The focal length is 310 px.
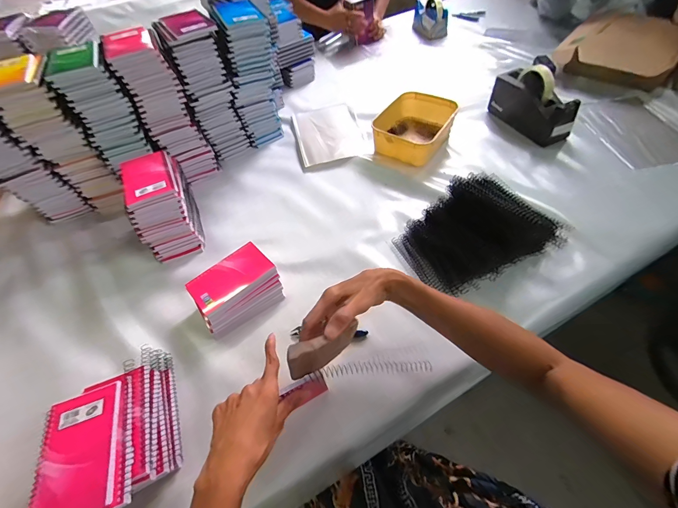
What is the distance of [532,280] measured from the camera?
0.532m

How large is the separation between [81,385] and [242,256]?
305 millimetres

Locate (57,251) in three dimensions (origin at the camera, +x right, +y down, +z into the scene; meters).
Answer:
(-0.596, -0.005, 0.663)

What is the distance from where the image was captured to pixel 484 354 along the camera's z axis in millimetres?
388

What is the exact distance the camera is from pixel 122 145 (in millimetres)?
659

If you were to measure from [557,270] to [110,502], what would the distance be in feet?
2.243

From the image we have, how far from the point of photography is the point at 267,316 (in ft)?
1.768

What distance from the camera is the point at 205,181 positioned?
769 millimetres

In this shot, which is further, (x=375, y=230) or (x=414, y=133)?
(x=414, y=133)

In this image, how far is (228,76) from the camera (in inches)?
27.21

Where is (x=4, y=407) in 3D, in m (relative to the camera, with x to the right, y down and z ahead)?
(-0.502, 0.231, 0.471)

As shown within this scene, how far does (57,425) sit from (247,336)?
0.245 meters

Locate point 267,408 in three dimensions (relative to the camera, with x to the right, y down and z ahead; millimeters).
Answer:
(-78, 169, 344)

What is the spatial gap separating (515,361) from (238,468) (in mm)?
319

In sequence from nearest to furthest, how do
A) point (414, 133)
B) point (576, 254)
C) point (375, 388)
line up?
point (375, 388) < point (576, 254) < point (414, 133)

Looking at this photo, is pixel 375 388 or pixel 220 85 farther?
pixel 220 85

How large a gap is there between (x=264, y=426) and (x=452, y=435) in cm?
104.7

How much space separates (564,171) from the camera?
697 millimetres

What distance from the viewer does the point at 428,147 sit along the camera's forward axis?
0.708 m

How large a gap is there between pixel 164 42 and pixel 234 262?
0.458 metres

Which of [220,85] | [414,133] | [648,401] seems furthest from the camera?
[414,133]

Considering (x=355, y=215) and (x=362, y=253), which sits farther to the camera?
(x=355, y=215)

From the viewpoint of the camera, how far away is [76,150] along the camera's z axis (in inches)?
25.18
